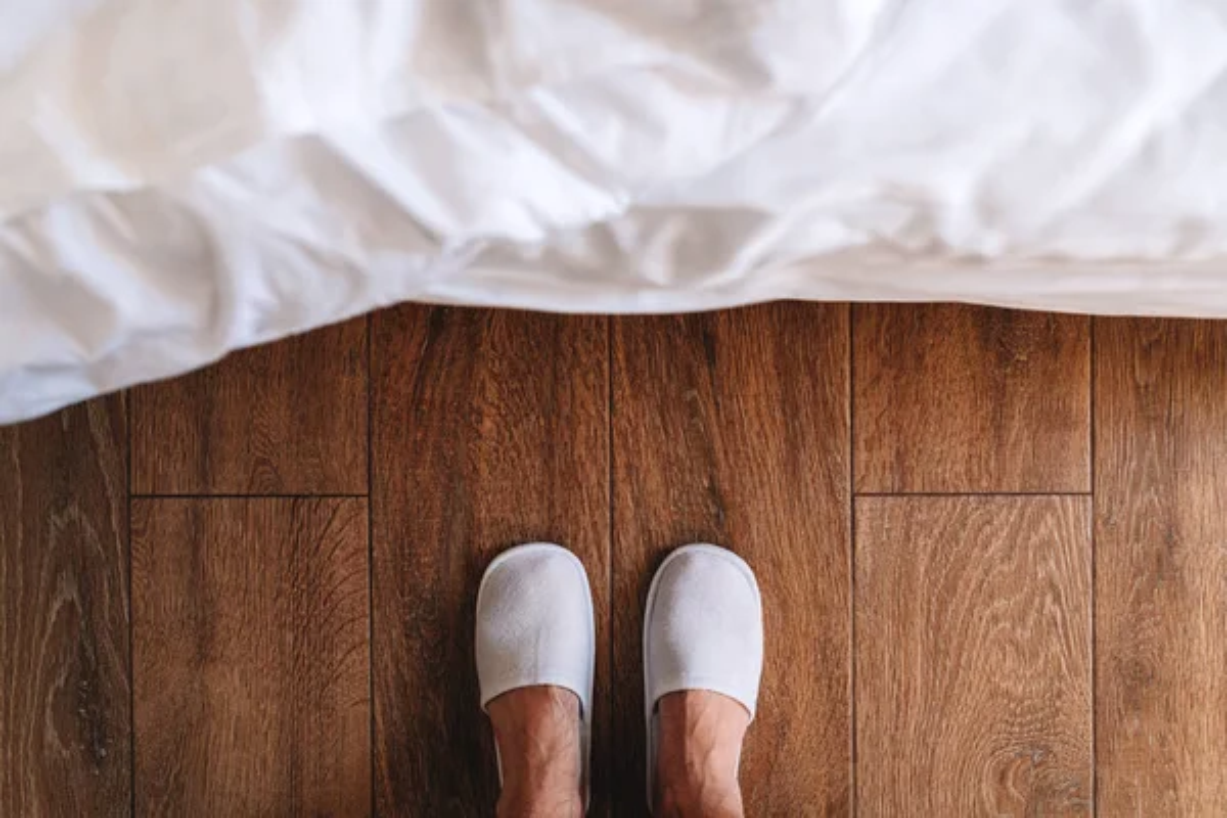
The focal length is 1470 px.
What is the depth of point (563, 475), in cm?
126.0
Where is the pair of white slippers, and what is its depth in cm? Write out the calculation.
Position in the image: (567, 637)
Edges: (477, 626), (761, 634)
Size in the image = √((761 − 477)² + (634 − 626)²) = 284 px
Actual size ≈ 24.3 cm
Distance from the camera = focal length × actual size ÷ size in the image = 1470 × 24.3 ÷ 284 = 125.8 cm
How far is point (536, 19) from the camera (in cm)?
80.8
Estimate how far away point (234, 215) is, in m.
0.81
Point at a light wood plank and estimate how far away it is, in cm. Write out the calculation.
Position in the image: (260, 422)
Edges: (133, 455), (365, 393)
Size in the image = √((365 − 133)² + (455 − 393)²) = 240 px
Actual size ≈ 20.4 cm
Distance from the camera = focal length × actual size ÷ size in the image = 1470 × 20.4 ÷ 240 = 124.9 cm
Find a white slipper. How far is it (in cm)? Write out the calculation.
Position in the image: (702, 632)
Edges: (653, 806), (720, 549)
Size in the image = √((720 − 653)² + (806 − 549)²) = 266 px
Actual size ≈ 22.8 cm
Distance from the camera = focal length × actual size ÷ size in the image = 1470 × 22.8 ÷ 266 = 126.0 cm
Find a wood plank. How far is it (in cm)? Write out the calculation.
Position in the image: (970, 399)
Edges: (855, 391), (1088, 410)
Size in the image = √((1088 − 855)² + (410 − 391)²) = 234 px
Actual size ≈ 20.2 cm
Distance from the camera = focal length × actual size ÷ size in the image = 1470 × 20.2 ÷ 234 = 126.9 cm
